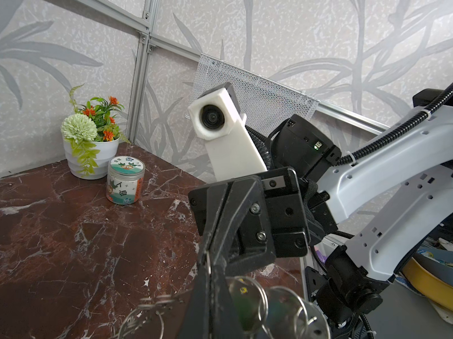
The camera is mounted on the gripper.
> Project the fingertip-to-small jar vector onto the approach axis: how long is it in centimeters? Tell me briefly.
I'd say 35.4 cm.
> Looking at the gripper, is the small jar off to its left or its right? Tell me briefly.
Going by the photo, left.
